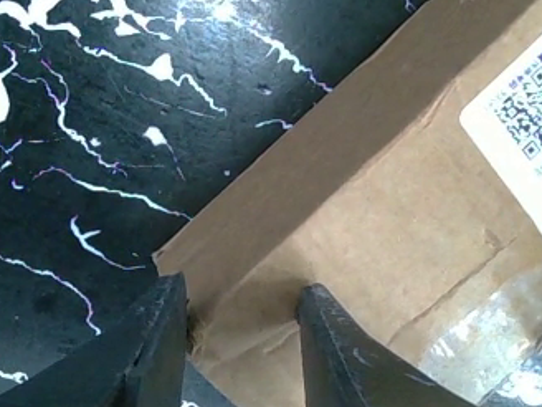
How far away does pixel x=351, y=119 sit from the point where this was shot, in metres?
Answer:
roughly 0.168m
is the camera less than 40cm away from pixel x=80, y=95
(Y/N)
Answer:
Y
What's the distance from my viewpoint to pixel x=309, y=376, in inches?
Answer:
roughly 5.4in
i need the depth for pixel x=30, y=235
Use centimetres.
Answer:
roughly 19.9cm
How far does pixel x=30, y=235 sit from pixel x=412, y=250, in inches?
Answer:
roughly 4.6in
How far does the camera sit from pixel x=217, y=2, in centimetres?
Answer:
roughly 19.9cm
